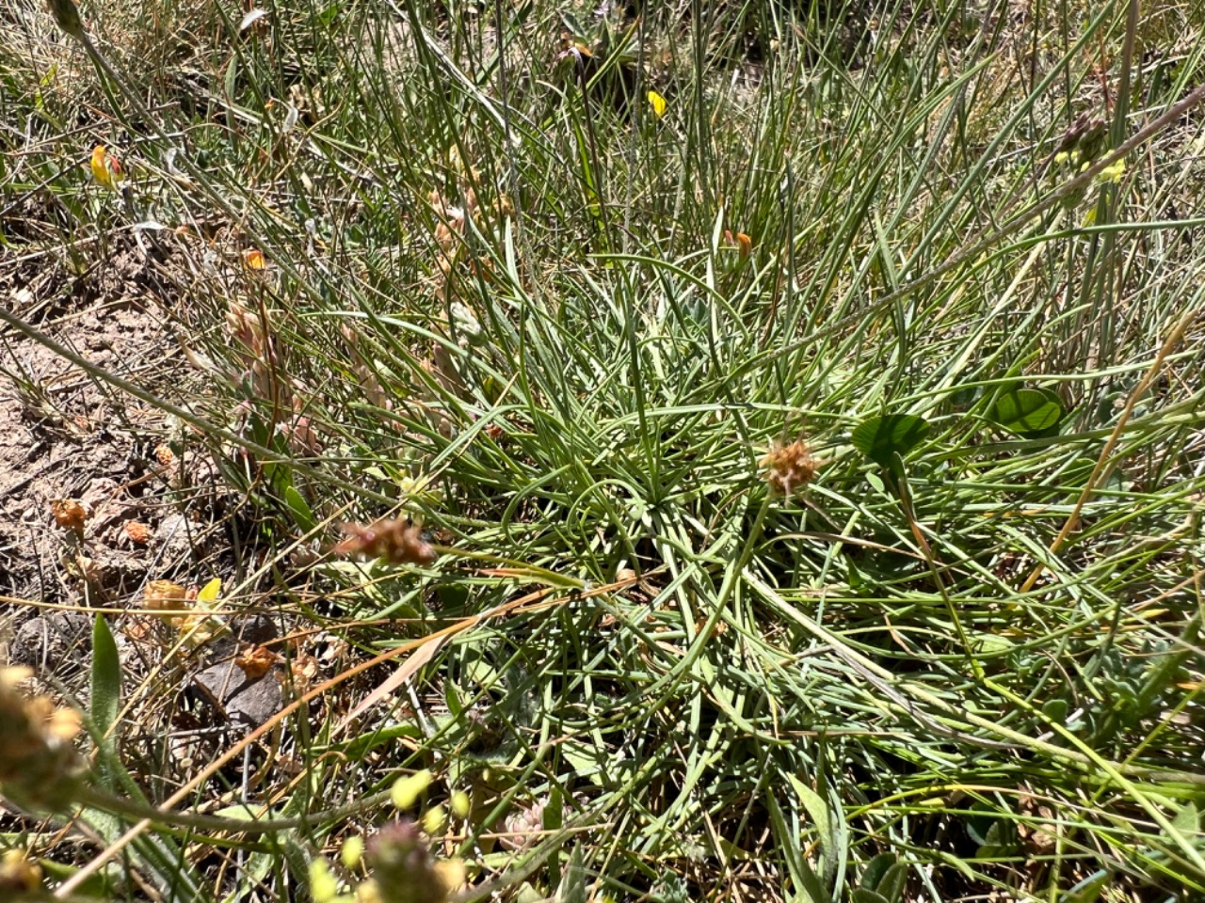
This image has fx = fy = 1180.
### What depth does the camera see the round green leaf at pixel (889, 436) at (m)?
0.356 metres.

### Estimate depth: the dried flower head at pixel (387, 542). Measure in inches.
9.3 inches, roughly.

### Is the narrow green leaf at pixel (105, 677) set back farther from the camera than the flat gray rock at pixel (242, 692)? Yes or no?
No

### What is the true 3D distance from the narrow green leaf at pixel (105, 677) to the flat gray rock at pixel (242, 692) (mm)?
It's about 88 millimetres.

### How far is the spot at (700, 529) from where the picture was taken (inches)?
Its depth is about 15.3 inches.

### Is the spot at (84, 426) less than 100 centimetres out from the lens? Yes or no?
Yes

